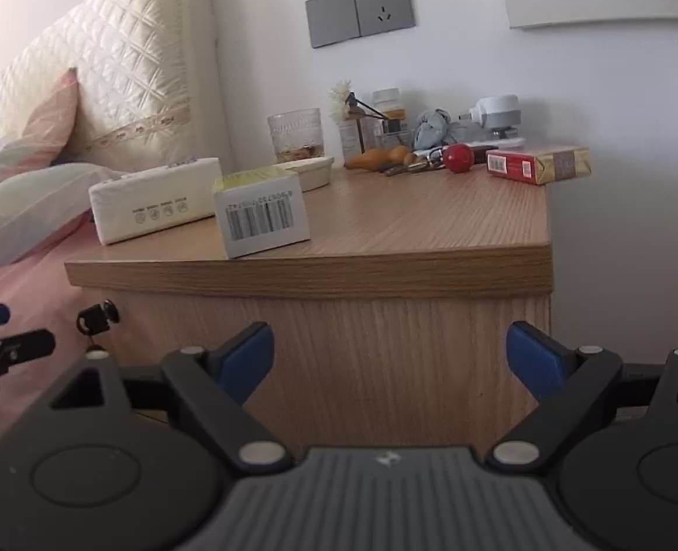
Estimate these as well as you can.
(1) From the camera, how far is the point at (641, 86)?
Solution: 45.3 centimetres
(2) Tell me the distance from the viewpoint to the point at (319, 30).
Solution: 60.8 centimetres
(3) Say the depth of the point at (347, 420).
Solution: 26.5 centimetres
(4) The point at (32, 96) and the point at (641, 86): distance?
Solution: 121.5 centimetres
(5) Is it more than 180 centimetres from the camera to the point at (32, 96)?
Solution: no
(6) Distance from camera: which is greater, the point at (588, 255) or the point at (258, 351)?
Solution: the point at (588, 255)
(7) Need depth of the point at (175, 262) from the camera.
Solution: 26.7 centimetres
